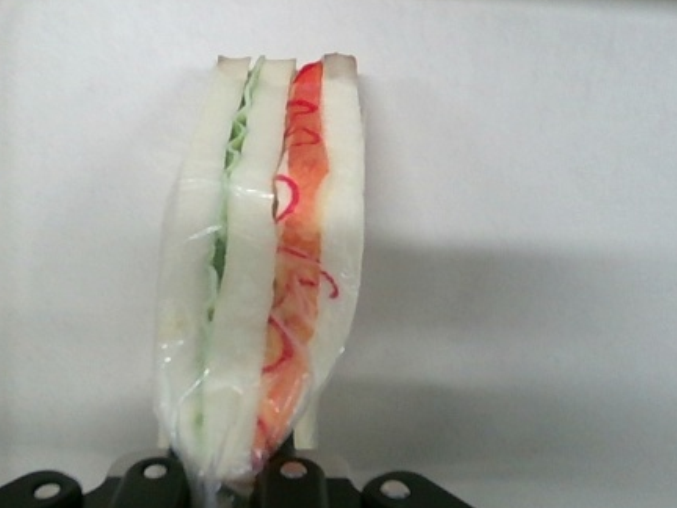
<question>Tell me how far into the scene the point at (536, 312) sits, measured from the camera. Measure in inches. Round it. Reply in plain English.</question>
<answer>The z-distance from the camera to the point at (536, 312) is 9 inches.</answer>
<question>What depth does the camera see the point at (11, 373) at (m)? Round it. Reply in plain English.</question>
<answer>The distance between the lens and the point at (11, 373) is 0.23 meters.</answer>
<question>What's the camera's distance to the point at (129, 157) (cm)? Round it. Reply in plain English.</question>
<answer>From the lens, the point at (129, 157) is about 22 centimeters away.</answer>
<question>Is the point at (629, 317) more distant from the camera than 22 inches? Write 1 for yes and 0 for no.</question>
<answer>0</answer>
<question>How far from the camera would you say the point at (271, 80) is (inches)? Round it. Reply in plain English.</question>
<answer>The distance between the lens and the point at (271, 80) is 7 inches.</answer>
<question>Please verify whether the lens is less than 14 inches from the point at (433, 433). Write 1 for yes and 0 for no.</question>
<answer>1</answer>
